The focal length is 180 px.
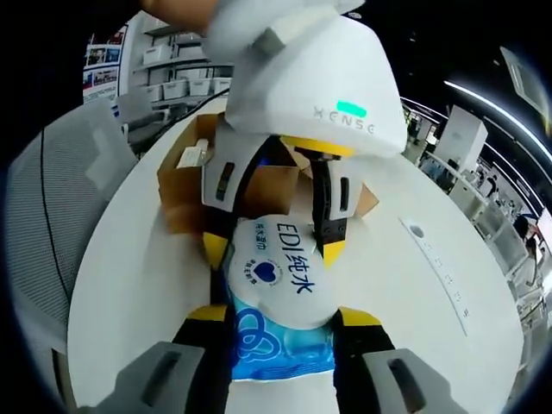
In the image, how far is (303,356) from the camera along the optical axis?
0.089 m

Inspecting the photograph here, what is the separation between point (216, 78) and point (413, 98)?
19.666 feet

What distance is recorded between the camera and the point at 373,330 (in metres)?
0.073

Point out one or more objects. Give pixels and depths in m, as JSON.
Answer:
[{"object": "wet wipes pack", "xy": [278, 298], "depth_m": 0.098}, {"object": "brown cardboard shoe box", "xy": [186, 186], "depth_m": 0.167}, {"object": "white counter", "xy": [414, 311], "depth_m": 0.180}]

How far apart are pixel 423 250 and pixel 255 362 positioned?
0.349 m

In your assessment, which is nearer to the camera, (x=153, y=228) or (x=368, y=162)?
(x=153, y=228)

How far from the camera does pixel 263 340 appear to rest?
3.39 inches

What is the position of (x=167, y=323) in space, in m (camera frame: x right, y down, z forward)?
(-0.110, 0.095, 0.126)

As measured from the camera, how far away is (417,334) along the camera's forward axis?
155mm

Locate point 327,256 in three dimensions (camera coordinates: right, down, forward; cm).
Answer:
(3.7, 3.0, 15.5)

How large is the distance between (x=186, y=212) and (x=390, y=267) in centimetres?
28.4

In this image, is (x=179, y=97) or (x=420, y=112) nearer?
(x=179, y=97)

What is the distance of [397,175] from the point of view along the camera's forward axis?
552 millimetres

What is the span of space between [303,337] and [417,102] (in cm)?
700.8

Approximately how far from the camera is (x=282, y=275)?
11.2cm

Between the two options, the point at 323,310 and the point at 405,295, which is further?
the point at 405,295

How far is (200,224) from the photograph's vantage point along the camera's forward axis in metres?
0.207

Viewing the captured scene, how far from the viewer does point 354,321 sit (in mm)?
84
